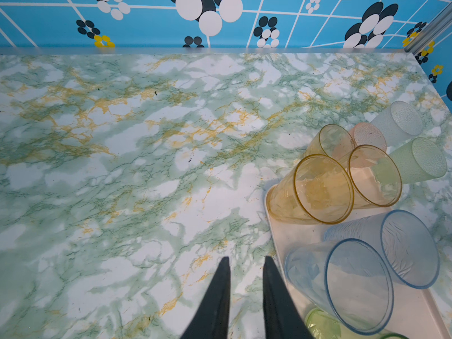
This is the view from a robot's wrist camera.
Input: If rows were numbered upward starting from the bottom edge, which of the frosted tumbler at (410, 270) or the tall amber tumbler at (379, 173) would be in a lower-numbered row?
Output: the frosted tumbler
Input: Drag the frosted tumbler at (410, 270) horizontally toward the nearest side edge of the frame. Which of its sides is at the front, left or right?
Output: right
